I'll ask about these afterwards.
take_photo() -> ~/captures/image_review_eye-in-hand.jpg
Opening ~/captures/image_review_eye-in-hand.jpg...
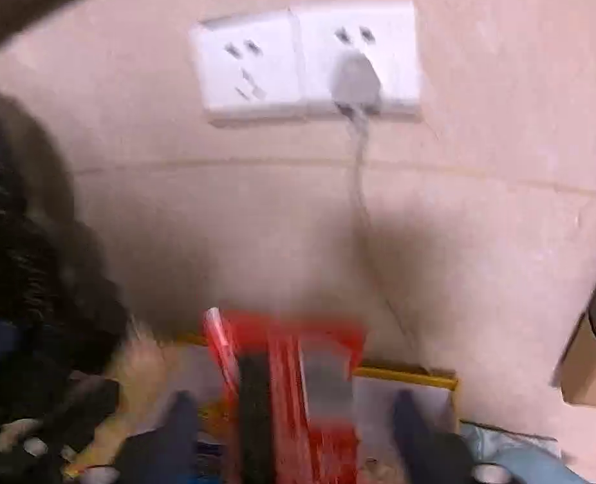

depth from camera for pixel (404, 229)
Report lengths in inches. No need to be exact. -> 13 inches
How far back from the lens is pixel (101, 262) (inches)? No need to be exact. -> 19 inches
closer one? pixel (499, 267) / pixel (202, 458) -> Pixel (499, 267)
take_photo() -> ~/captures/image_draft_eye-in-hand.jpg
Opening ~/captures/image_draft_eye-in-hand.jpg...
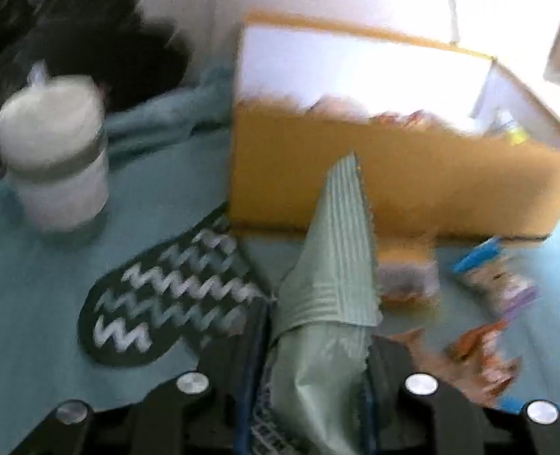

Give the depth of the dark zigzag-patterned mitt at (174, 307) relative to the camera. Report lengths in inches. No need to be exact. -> 11 inches
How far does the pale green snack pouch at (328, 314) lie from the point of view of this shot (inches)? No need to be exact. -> 3 inches
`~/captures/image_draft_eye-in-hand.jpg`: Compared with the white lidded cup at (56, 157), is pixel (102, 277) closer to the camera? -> No
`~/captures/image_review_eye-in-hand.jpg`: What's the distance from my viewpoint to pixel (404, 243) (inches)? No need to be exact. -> 13 inches
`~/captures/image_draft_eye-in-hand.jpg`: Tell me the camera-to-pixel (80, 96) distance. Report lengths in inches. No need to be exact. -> 10 inches
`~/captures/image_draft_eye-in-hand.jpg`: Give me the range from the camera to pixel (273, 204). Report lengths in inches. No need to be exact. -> 12 inches
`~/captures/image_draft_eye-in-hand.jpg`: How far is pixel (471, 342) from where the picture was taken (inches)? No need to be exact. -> 10 inches
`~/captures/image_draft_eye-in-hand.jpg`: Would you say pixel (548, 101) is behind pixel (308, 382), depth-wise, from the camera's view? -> Yes
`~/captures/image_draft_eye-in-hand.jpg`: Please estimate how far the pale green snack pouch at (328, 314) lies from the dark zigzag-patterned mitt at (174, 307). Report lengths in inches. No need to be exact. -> 8 inches
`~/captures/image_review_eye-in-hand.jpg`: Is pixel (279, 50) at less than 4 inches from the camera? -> No
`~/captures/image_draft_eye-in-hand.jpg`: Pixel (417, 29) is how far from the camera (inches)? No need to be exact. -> 17 inches
